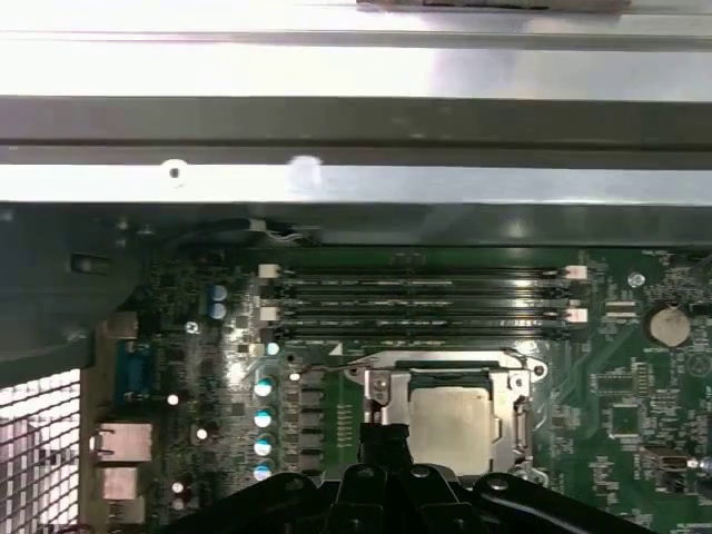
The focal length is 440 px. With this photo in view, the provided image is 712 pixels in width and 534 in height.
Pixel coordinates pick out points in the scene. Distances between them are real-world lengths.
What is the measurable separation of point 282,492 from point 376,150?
3.28 inches

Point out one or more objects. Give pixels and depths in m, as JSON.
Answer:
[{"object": "thin metal lever", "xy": [446, 357], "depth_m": 0.222}, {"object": "silvery cpu cover", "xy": [518, 389], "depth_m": 0.218}]

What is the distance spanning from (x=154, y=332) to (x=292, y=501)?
147 mm

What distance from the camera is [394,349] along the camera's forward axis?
0.223m

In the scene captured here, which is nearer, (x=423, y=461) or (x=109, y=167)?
(x=109, y=167)

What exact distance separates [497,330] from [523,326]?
1.3cm

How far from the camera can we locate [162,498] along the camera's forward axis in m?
0.218

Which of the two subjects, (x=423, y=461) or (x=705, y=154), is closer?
(x=705, y=154)

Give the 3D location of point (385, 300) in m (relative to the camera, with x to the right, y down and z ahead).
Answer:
(0.016, 0.015, 0.224)

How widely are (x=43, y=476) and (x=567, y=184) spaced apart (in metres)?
0.199

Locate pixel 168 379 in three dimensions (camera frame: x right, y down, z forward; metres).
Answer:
(-0.093, 0.054, 0.222)

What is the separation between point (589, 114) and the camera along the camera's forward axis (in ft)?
0.252

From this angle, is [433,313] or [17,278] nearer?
[17,278]

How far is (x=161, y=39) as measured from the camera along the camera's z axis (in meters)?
0.254

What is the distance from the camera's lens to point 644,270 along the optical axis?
0.228 m

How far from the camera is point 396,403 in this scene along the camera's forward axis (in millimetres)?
215

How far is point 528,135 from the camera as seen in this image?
0.077 meters

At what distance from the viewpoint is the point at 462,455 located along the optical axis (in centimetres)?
21.4
